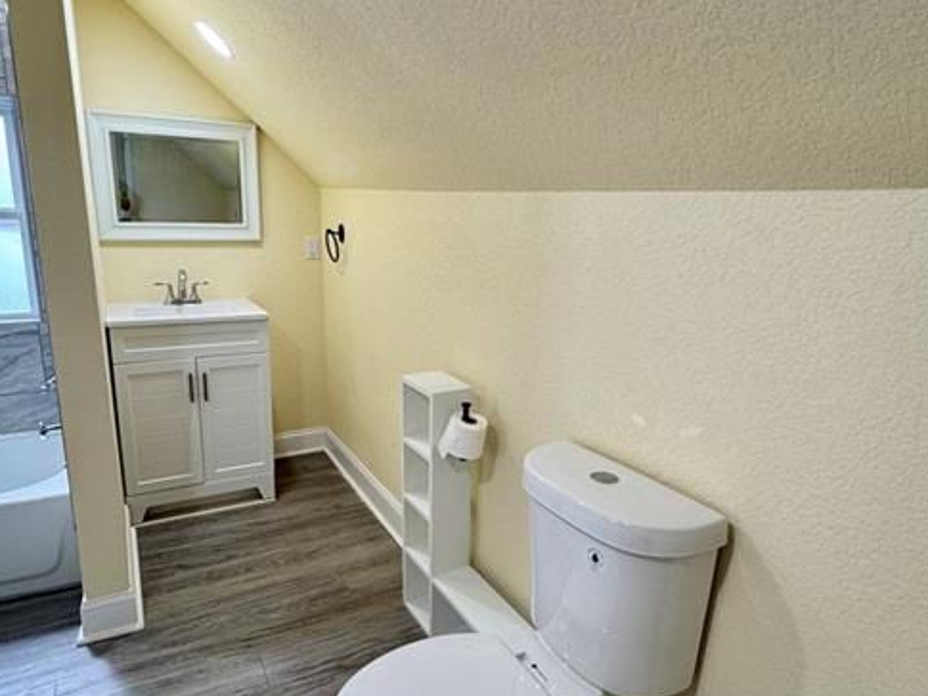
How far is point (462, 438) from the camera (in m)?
1.666
